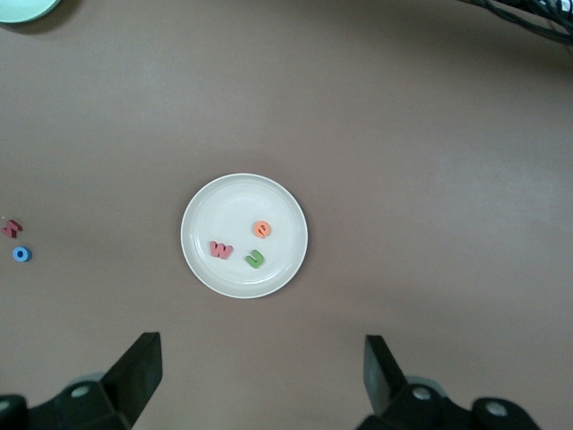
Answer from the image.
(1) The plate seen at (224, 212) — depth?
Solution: The plate seen at (224, 212) appears at a camera distance of 557mm.
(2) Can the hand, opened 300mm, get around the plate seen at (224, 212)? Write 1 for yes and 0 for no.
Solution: 1
